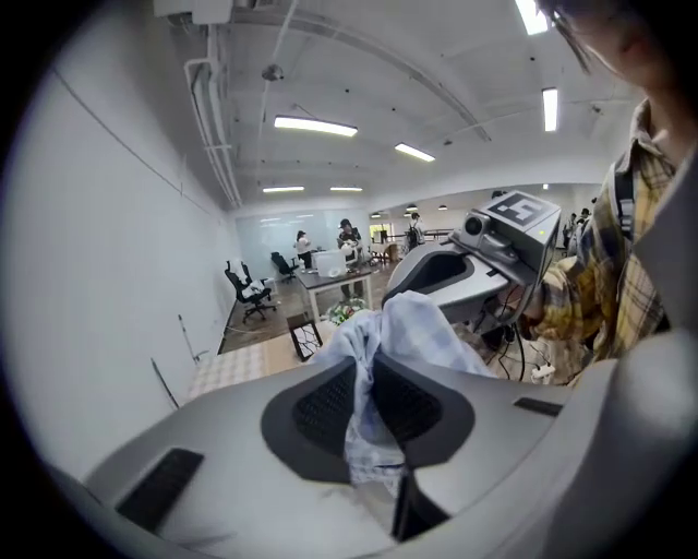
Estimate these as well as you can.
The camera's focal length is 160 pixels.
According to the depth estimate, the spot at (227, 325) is 8ft from the camera.
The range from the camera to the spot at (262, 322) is 9ft.
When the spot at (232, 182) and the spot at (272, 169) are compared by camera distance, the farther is the spot at (272, 169).
